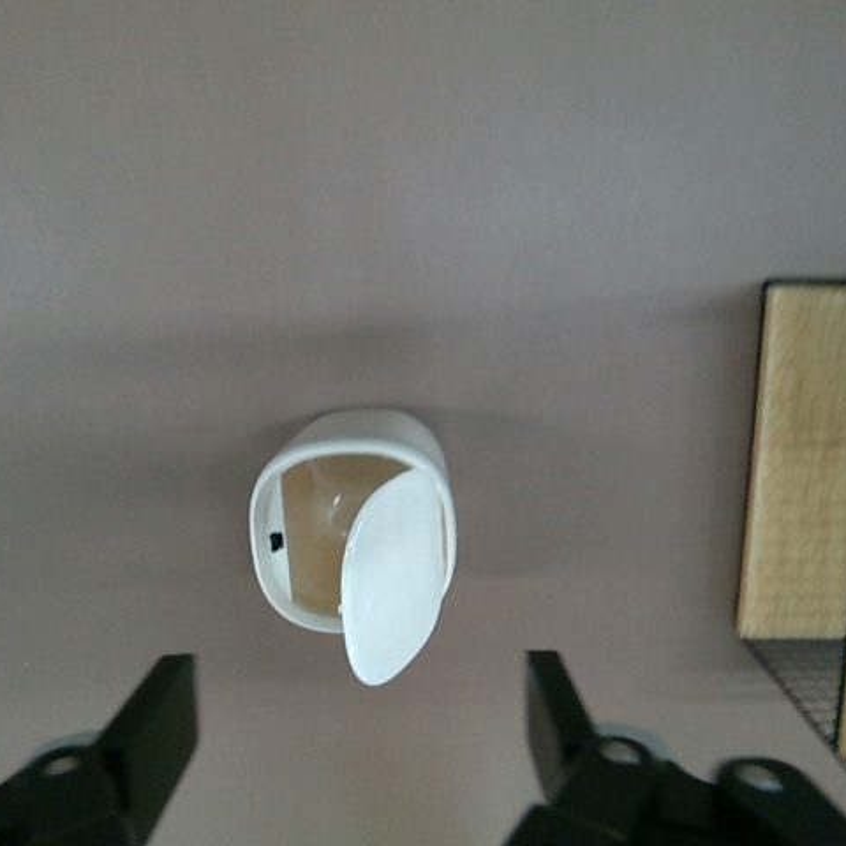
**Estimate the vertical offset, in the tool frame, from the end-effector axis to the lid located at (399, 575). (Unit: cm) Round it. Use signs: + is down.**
8

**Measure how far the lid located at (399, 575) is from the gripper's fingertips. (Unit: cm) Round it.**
28

